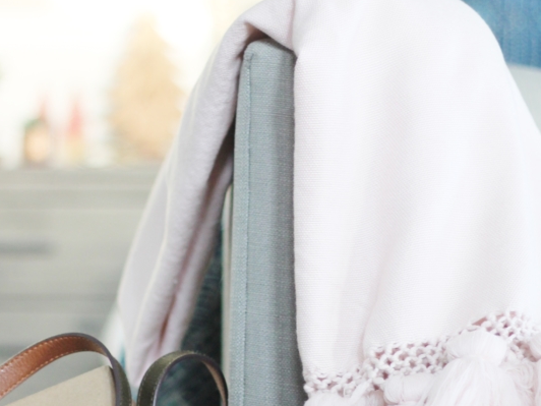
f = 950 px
[request] Please tell me the depth of the crochet trim as seen from the camera. Use mm. Digits only.
[reply] 726
